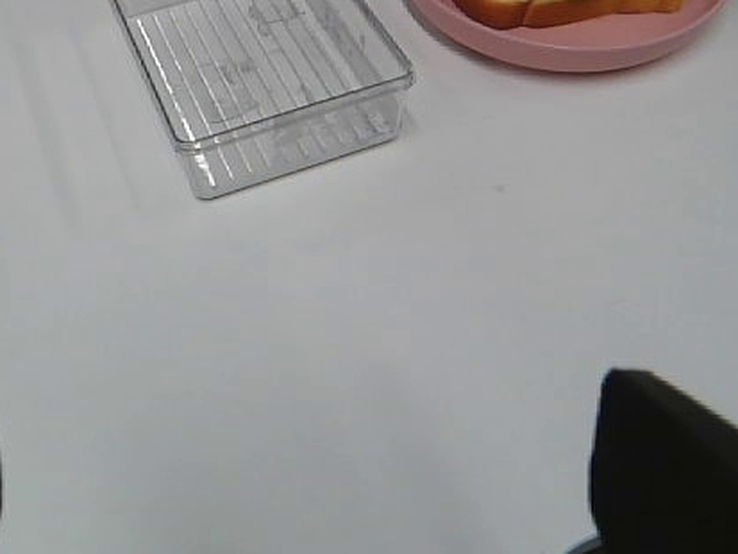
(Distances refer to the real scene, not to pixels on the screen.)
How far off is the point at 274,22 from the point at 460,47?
0.120 metres

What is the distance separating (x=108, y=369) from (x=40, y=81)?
21.5 cm

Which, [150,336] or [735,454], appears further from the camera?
[150,336]

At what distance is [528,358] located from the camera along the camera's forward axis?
1.366 ft

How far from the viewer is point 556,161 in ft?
1.606

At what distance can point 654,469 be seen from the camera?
109 mm

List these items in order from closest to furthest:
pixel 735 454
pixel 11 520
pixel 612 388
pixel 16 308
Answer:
pixel 735 454
pixel 612 388
pixel 11 520
pixel 16 308

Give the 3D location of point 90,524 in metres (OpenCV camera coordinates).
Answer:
(-0.114, 0.101, 0.363)

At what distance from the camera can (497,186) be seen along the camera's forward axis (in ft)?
1.569

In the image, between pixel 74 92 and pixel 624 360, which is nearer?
pixel 624 360

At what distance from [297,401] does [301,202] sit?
118mm

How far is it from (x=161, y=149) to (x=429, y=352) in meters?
0.194

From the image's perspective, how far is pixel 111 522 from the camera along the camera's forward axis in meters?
0.364

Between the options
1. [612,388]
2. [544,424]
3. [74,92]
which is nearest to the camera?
[612,388]

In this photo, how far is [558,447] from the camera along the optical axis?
391mm

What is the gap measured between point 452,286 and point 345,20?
7.34 inches

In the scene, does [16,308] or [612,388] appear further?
[16,308]

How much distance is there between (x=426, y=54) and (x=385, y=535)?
0.299 metres

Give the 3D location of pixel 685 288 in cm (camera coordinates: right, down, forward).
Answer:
(15.0, 0.5, 44.2)

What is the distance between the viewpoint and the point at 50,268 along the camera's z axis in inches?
17.24

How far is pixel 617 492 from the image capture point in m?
0.119

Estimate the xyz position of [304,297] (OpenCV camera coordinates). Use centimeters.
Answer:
(-3.2, 1.0, 43.2)

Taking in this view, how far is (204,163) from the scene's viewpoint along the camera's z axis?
449 millimetres
